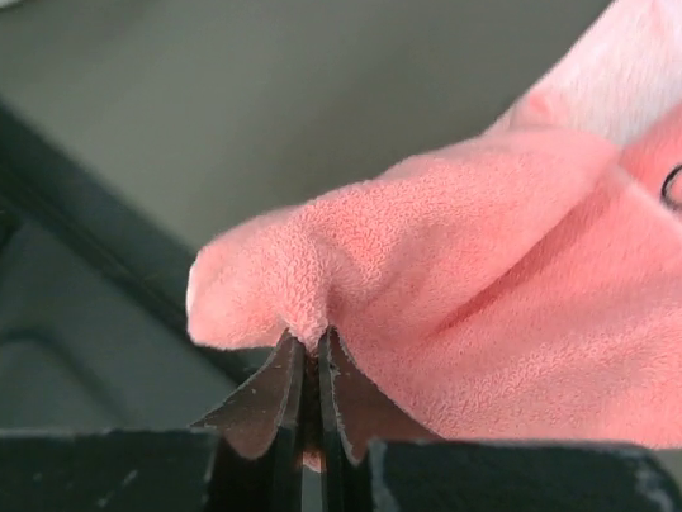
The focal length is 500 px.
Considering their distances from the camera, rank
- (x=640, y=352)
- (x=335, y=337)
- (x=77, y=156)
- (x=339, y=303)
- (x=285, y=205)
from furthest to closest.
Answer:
(x=77, y=156) > (x=285, y=205) > (x=640, y=352) > (x=339, y=303) > (x=335, y=337)

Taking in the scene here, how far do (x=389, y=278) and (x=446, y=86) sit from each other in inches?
4.92

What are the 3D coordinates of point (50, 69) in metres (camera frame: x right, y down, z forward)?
(-0.170, -0.109, 0.286)

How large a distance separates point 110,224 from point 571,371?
23.9 centimetres

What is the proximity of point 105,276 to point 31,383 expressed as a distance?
0.07 m

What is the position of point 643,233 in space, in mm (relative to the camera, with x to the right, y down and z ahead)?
(123, -9, 205)

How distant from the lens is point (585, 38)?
0.23 m

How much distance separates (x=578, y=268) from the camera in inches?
8.17

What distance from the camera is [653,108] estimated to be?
0.22 m

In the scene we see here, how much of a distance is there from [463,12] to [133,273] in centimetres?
21.6

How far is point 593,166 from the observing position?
192mm

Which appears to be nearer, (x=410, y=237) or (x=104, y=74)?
(x=410, y=237)

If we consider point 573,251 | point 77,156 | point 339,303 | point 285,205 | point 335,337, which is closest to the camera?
point 335,337

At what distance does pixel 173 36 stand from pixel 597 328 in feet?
0.84

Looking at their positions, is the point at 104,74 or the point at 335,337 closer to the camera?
the point at 335,337

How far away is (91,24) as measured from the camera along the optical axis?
28.4 cm

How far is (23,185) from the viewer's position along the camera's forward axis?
0.28 meters

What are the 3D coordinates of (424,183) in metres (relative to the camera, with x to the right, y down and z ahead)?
(0.027, -0.023, 0.162)

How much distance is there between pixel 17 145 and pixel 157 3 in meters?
0.12

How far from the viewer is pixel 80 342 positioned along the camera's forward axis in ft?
0.87

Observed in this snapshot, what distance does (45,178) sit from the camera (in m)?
0.28

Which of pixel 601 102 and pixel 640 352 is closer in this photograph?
pixel 640 352

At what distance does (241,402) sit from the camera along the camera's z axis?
0.09 m
